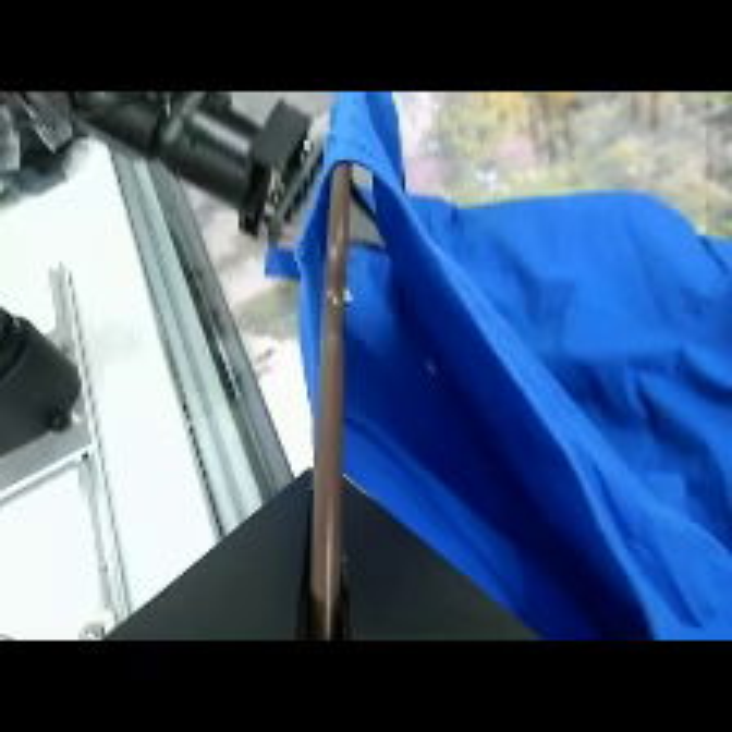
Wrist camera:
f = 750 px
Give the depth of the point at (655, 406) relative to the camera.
51.2cm.
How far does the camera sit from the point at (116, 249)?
88.0cm.
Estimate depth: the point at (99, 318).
81.3cm.
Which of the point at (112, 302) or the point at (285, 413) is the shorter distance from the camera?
The point at (285, 413).
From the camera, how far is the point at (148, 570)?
59.2cm.
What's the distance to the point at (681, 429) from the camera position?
49.7cm.
